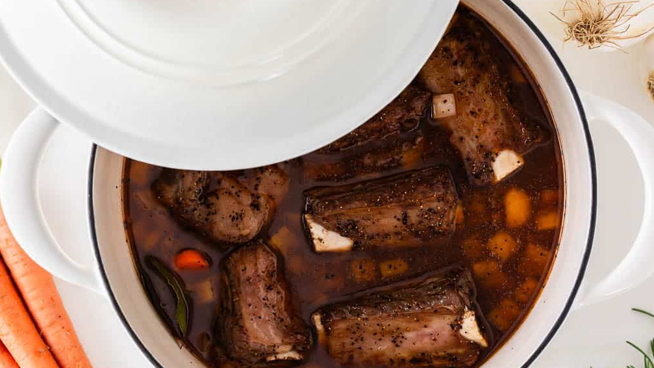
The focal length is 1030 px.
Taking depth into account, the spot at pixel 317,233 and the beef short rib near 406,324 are 6.8 cm apart.
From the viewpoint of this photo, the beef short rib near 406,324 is 54.5 cm away.
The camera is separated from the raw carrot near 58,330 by 59.3 cm.
